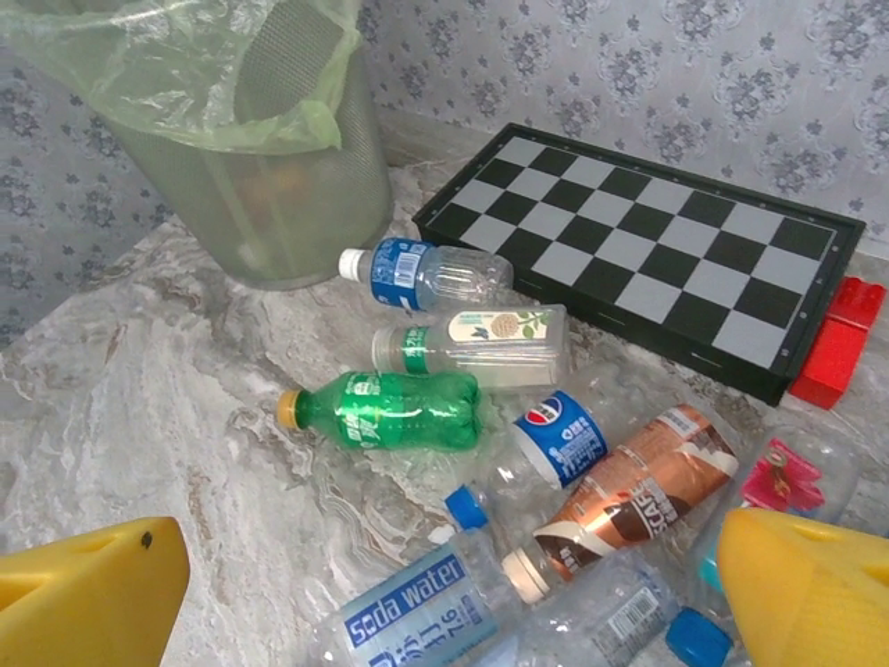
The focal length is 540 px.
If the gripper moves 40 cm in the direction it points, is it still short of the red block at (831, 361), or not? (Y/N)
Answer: N
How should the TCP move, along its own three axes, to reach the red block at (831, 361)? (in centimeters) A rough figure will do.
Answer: Right by 28 cm, then down by 11 cm, then forward by 28 cm
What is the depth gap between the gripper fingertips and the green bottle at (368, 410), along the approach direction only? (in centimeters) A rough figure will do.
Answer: 27 cm
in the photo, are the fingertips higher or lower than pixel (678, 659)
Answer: Higher
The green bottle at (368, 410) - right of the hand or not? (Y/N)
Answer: N
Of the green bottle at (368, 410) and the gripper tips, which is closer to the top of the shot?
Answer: The green bottle at (368, 410)
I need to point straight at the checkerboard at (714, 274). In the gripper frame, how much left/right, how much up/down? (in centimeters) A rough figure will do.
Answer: Right by 22 cm, then down by 7 cm
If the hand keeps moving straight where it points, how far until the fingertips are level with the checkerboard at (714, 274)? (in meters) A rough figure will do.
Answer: 0.35 m
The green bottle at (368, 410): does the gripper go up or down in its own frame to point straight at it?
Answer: Down
